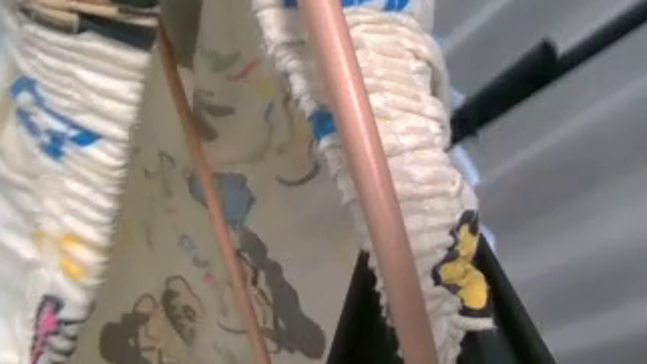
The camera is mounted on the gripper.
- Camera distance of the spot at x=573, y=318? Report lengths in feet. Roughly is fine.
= 4
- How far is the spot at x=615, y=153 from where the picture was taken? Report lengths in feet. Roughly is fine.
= 4
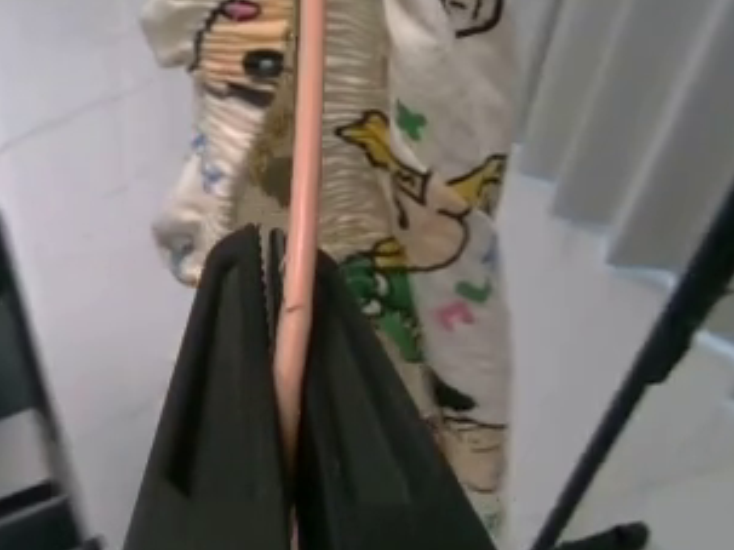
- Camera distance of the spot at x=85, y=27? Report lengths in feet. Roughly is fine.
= 7
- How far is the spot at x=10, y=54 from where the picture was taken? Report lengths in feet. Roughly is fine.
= 7
